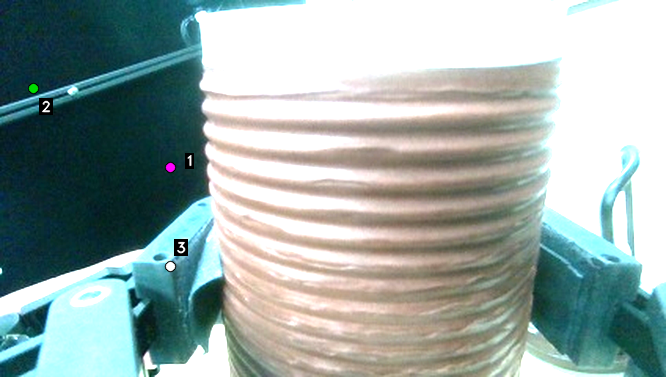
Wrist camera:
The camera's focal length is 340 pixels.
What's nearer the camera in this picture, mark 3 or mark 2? mark 3
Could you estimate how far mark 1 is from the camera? approximately 125.3 centimetres
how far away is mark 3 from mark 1 approximately 132.0 centimetres
